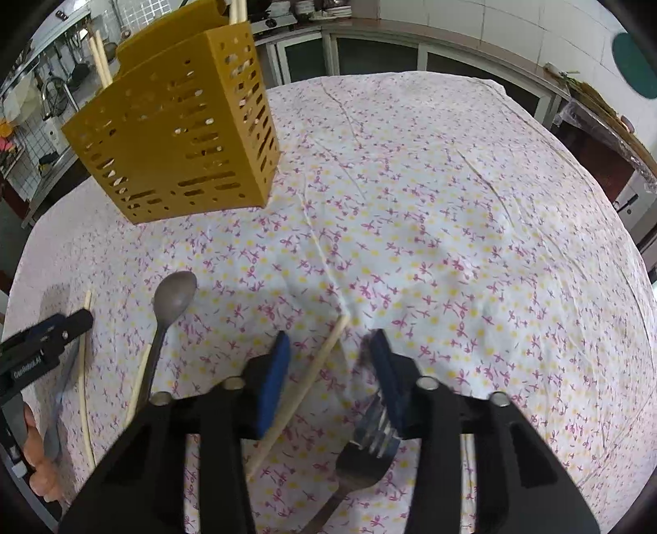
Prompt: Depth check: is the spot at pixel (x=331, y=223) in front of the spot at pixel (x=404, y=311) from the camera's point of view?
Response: Nope.

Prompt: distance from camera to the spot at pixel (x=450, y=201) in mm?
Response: 163

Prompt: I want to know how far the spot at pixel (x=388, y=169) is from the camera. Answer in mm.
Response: 185

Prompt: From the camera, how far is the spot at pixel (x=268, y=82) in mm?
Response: 920

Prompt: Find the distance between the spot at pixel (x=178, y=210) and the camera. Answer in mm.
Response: 182

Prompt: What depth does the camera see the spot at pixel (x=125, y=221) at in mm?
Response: 198

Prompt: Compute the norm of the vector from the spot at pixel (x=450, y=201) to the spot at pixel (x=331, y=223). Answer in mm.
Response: 88

